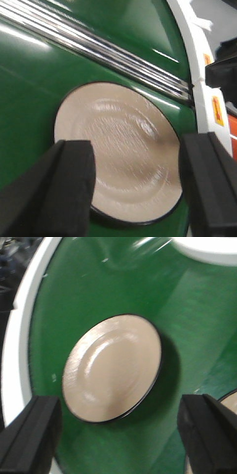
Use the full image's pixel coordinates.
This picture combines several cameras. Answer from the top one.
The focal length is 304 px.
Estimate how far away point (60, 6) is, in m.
0.638
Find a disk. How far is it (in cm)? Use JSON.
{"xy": [119, 149], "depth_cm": 46.4}
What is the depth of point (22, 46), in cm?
50.6
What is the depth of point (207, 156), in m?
0.099
